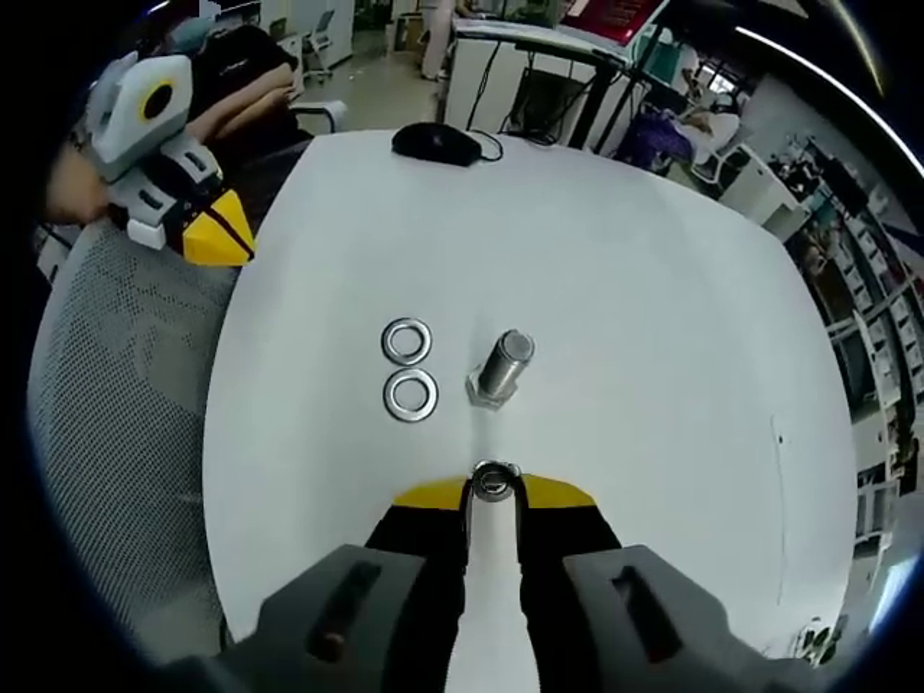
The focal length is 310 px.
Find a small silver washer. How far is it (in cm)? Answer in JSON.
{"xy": [409, 374], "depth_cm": 19.8}
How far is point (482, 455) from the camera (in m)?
0.184
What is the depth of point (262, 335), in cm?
18.8
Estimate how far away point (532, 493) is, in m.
0.091
